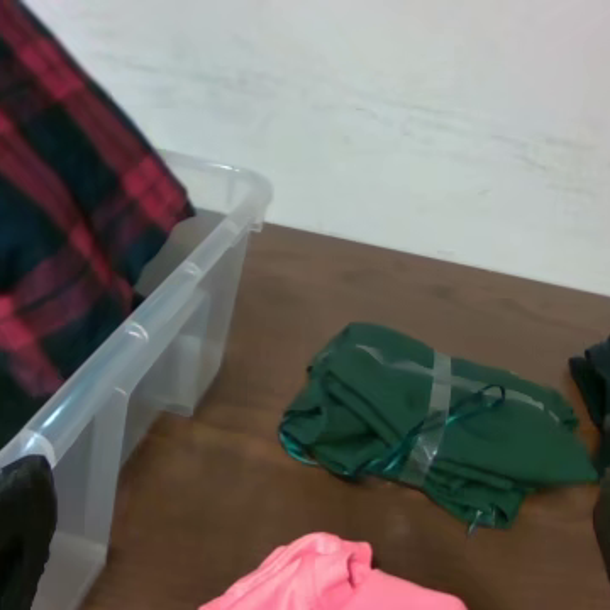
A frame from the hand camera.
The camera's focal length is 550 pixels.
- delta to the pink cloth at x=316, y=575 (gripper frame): 4 mm left, 130 mm down, 91 mm forward
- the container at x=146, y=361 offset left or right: 64 mm left
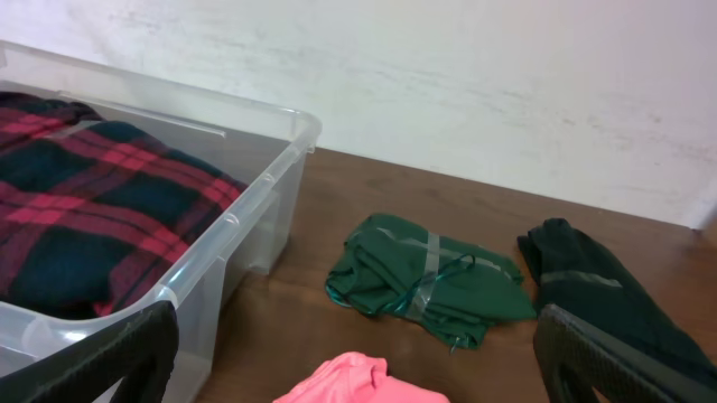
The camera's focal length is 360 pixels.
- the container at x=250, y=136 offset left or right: 104 mm left
